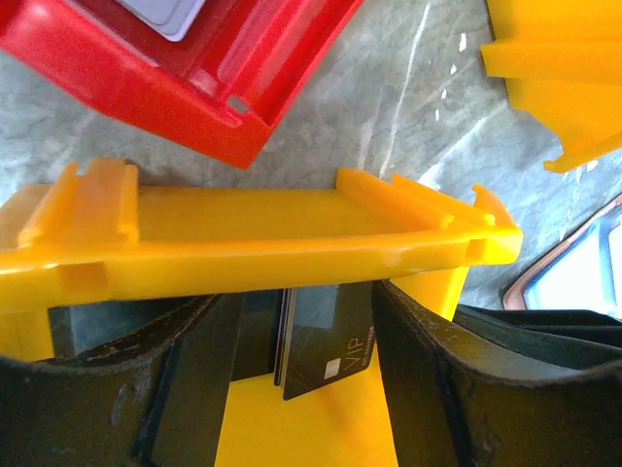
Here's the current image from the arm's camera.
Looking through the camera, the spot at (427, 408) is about 7.9 centimetres away.
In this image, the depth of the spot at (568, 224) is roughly 24.0 centimetres.
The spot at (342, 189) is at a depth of 16.0 centimetres.
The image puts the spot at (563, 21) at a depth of 12.9 centimetres.
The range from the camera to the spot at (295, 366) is 17.8 centimetres.
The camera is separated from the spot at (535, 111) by 16.9 centimetres.
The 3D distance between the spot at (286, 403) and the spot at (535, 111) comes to 17.3 centimetres.
